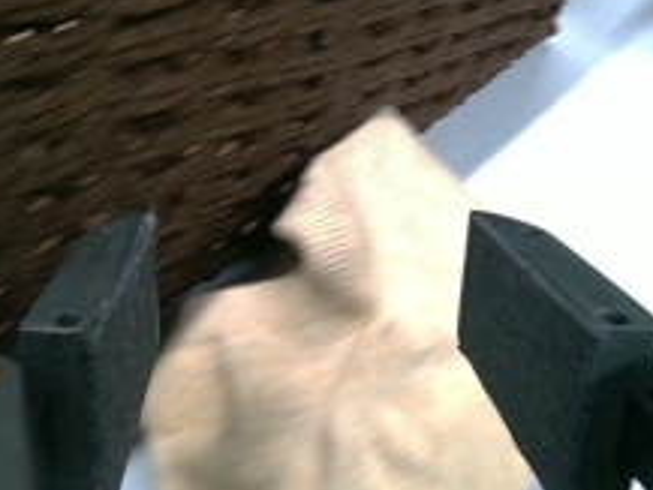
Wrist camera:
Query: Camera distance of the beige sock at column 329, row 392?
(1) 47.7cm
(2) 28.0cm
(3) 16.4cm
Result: (3) 16.4cm
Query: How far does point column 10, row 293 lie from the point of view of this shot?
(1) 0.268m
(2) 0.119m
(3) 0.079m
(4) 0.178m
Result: (2) 0.119m
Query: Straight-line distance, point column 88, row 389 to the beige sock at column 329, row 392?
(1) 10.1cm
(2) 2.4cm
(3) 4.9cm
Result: (1) 10.1cm
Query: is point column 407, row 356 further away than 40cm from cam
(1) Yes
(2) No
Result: (2) No
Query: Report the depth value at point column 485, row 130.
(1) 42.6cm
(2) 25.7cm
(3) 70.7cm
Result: (2) 25.7cm
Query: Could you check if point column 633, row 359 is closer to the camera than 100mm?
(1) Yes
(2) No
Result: (1) Yes
